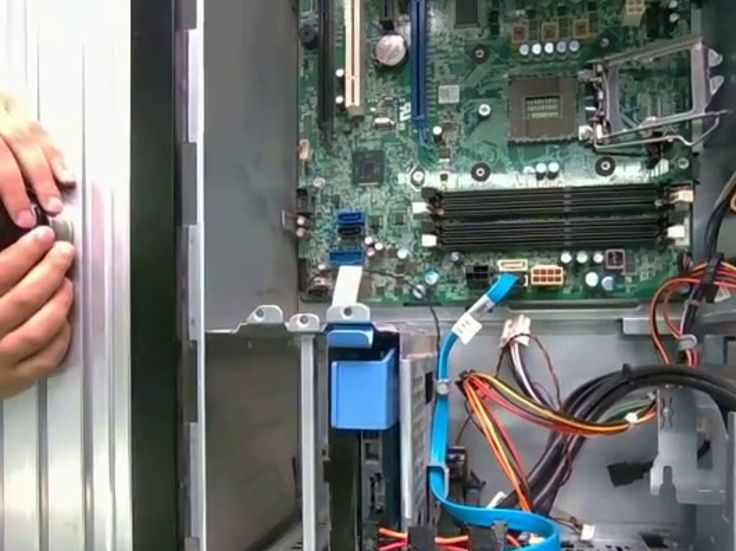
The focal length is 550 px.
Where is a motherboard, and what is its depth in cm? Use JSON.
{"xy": [485, 139], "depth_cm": 34.0}
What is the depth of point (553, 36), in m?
0.326
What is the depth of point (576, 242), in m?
0.324
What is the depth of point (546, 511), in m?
0.296
